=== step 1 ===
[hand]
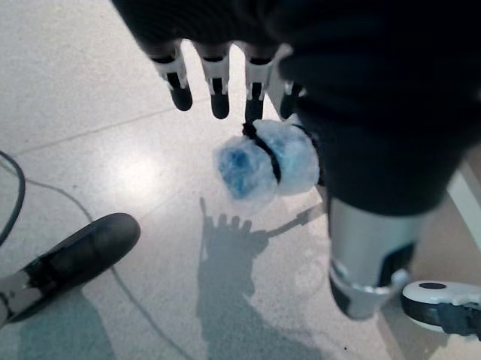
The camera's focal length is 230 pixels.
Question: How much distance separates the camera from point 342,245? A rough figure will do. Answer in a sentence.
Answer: Looking through the camera, point 342,245 is about 0.11 m away.

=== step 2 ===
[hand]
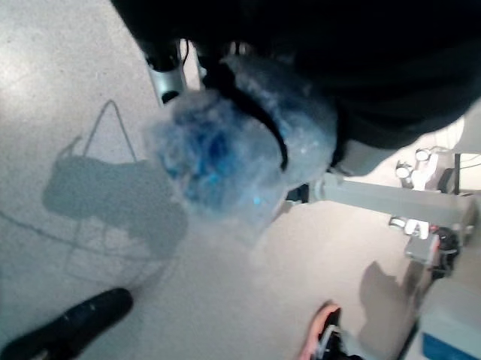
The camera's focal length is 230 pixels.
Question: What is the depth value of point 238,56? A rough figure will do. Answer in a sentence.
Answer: Seen from the camera, point 238,56 lies at a depth of 0.09 m.

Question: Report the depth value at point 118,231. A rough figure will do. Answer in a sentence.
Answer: Point 118,231 appears at a camera distance of 0.44 m.

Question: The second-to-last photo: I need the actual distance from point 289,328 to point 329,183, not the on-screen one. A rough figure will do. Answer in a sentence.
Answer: Going straight from point 289,328 to point 329,183 covers 0.39 m.

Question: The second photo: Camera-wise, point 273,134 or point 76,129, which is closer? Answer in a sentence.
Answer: Between point 76,129 and point 273,134, the nearer to the camera turns out to be point 273,134.

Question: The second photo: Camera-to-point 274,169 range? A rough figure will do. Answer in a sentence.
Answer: The estimated depth of point 274,169 from the camera is 0.09 m.

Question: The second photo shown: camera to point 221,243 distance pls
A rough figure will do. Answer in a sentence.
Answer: Measured from the camera, point 221,243 is 0.57 m away.

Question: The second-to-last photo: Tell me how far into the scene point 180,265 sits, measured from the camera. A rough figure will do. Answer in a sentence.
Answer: The scene depth at point 180,265 is 0.39 m.

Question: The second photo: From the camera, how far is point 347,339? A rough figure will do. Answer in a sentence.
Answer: Measured from the camera, point 347,339 is 0.99 m away.

